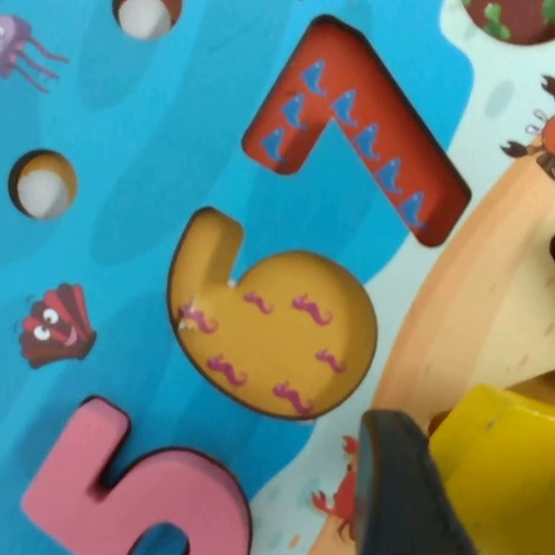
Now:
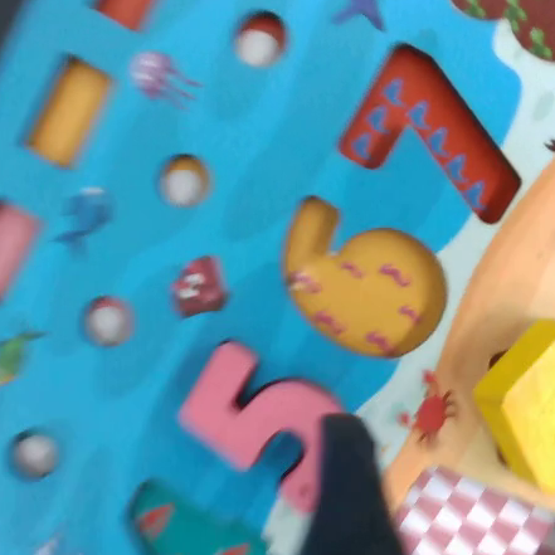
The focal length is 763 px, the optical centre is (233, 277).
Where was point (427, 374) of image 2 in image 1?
[350, 441]
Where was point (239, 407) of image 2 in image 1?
[103, 490]
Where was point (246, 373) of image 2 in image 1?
[113, 443]
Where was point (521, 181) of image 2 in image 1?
[471, 194]
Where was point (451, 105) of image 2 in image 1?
[384, 96]
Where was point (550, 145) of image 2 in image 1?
[507, 148]
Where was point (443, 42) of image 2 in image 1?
[374, 16]
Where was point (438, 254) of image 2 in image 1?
[366, 285]
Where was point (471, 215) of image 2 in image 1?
[407, 236]
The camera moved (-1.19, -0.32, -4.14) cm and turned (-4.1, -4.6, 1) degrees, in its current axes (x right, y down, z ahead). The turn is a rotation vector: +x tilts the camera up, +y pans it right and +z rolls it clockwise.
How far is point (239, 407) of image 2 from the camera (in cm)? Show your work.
Same point in image 1: (103, 490)
Lens distortion: small
Corrected for the turn = (103, 490) rotated by (4.1, 4.6, -1) degrees = (170, 432)
Parallax in x = 170 - 239 = -69 px
Pixels from centre = 170 - 233 = -63 px
Depth = (focal length * move right - pixels from centre * move ahead) / parallax = (763 * (-1.19) - (-63) * (-4.14)) / (-69) = (-907.97 - 260.82) / (-69) = -1168.79 / (-69) = 16.9 cm
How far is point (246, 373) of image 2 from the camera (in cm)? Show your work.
Same point in image 1: (113, 443)
Lens distortion: small
Corrected for the turn = (113, 443) rotated by (4.1, 4.6, -1) degrees = (179, 387)
Parallax in x = 179 - 246 = -67 px
Pixels from centre = 179 - 233 = -54 px
Depth = (focal length * move right - pixels from centre * move ahead) / parallax = (763 * (-1.19) - (-54) * (-4.14)) / (-67) = (-907.97 - 223.56) / (-67) = -1131.53 / (-67) = 16.9 cm
